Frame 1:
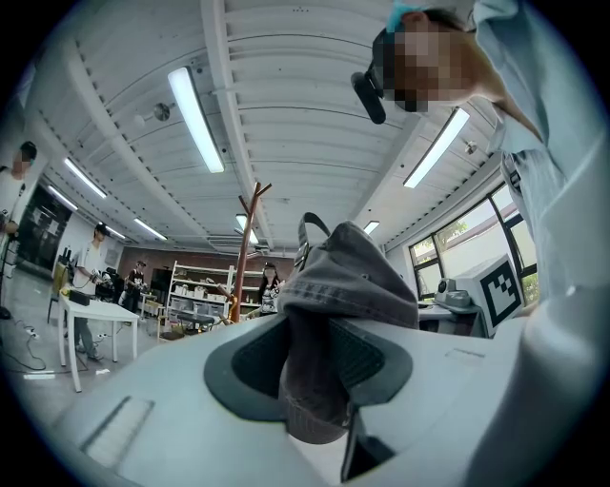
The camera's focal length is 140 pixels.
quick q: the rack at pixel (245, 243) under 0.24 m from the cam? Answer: No
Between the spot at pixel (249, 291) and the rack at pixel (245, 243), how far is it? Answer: Around 3.75 m
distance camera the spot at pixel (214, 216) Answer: Around 3.08 m
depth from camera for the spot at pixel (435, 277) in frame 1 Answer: Around 2.95 m
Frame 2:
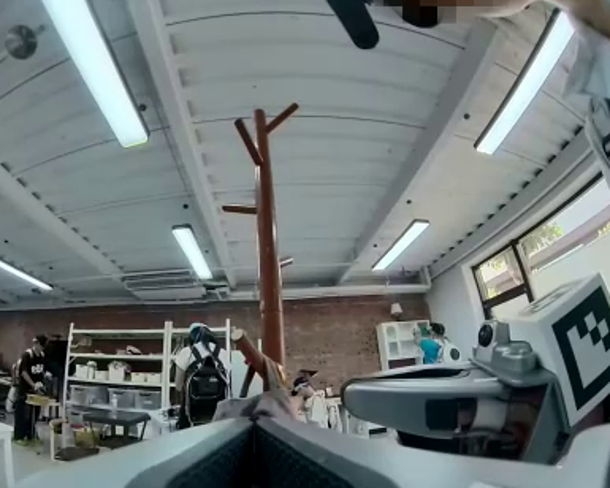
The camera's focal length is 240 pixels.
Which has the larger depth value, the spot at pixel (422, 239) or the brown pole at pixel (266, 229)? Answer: The spot at pixel (422, 239)
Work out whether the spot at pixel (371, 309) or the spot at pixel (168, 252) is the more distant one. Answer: The spot at pixel (371, 309)
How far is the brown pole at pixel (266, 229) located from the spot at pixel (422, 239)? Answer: Around 3.83 m
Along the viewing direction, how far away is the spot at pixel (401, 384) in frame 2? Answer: Around 0.13 m
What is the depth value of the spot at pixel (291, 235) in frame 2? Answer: Around 3.23 m
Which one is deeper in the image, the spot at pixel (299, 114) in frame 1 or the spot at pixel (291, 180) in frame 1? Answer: The spot at pixel (291, 180) in frame 1
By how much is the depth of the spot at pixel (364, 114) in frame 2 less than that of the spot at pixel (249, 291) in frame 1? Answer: 1.92 m
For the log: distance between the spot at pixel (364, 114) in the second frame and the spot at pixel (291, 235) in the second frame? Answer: Around 1.74 m
